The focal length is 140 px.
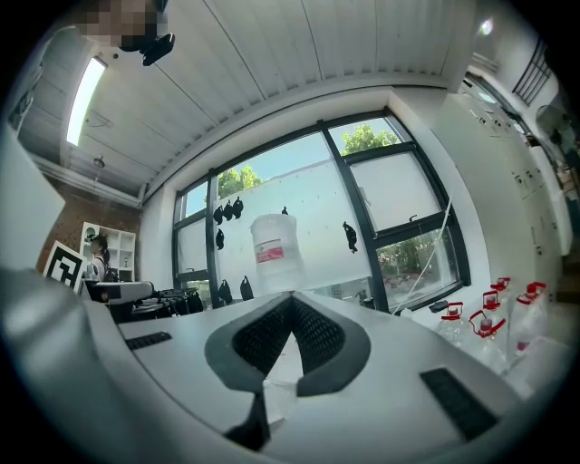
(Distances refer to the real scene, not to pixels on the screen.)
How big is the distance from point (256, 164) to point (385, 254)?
1.852 metres

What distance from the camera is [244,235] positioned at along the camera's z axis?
1.548 metres

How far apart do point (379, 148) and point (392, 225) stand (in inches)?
32.82

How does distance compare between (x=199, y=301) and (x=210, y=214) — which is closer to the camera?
(x=199, y=301)

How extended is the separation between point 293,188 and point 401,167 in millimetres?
1176

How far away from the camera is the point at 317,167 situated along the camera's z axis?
143.2 cm

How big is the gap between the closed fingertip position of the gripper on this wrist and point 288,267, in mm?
590

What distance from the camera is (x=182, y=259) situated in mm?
1790

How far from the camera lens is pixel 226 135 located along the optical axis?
1.545m

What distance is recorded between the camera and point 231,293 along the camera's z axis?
56.86 inches

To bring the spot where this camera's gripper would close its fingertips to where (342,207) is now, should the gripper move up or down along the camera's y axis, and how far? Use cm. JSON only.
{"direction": "up", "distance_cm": 24.2}

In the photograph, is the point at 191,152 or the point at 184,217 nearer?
the point at 191,152

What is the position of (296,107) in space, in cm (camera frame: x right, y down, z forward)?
(7.3, -140.3, 129.2)

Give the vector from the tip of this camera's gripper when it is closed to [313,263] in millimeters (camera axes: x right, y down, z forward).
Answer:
(217, 279, 1133)

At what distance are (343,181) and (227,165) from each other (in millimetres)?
1711

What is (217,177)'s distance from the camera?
6.457 feet

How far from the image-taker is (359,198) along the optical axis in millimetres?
1149

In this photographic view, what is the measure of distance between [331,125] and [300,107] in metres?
0.438

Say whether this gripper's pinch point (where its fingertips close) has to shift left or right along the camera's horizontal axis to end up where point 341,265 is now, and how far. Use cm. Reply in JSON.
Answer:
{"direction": "right", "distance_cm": 45.8}

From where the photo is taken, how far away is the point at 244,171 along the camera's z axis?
1.793 metres

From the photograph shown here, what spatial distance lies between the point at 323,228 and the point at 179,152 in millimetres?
2552

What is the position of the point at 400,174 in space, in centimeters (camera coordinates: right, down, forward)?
(109.4, -53.2, 110.2)

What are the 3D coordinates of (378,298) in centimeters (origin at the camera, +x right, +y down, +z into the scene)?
(72.0, 58.3, 93.6)

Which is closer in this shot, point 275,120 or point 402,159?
point 402,159

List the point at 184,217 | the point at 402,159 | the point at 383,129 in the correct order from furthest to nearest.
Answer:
the point at 184,217 → the point at 383,129 → the point at 402,159

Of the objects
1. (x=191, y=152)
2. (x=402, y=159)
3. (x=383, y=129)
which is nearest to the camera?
(x=402, y=159)

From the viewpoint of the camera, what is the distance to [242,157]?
1812 millimetres
